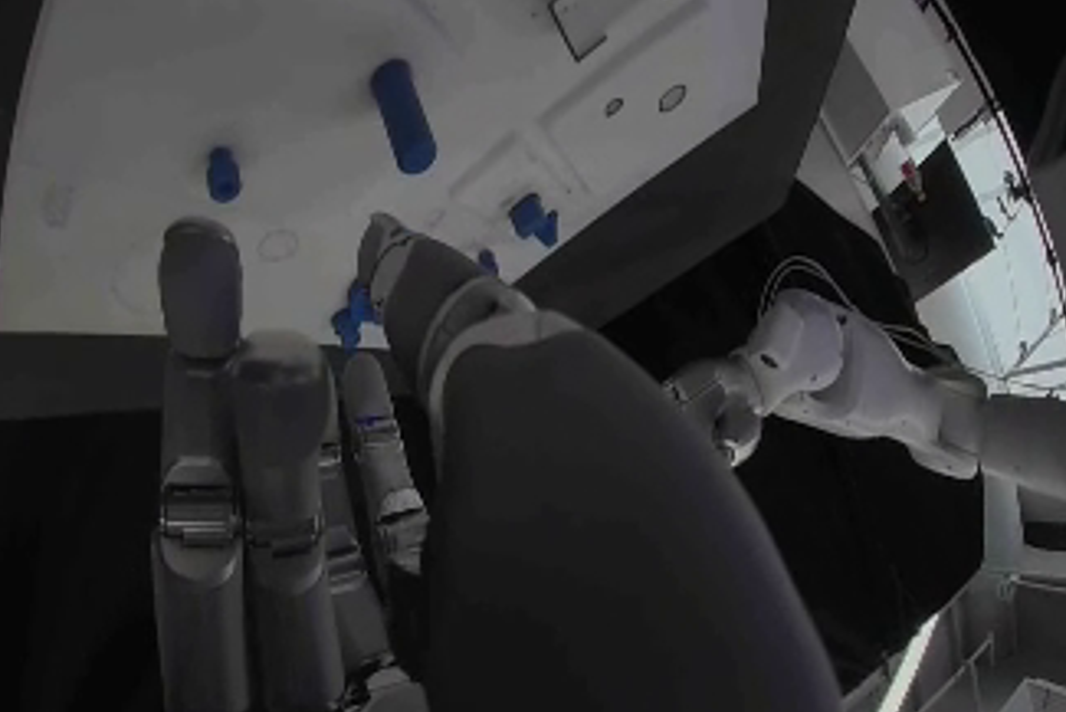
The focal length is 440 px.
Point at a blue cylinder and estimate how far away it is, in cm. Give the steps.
Position in the image: (395, 93)
Edge pixels: (385, 62), (421, 171)
Apparent size = sqrt((421 - 385)^2 + (171 - 62)^2) = 115 px
Physical size ≈ 4.0 cm
Distance = focal length * physical size / apparent size = 440 * 4.0 / 115 = 15.3 cm
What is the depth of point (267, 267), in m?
0.21
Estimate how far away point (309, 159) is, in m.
0.17
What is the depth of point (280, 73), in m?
0.13
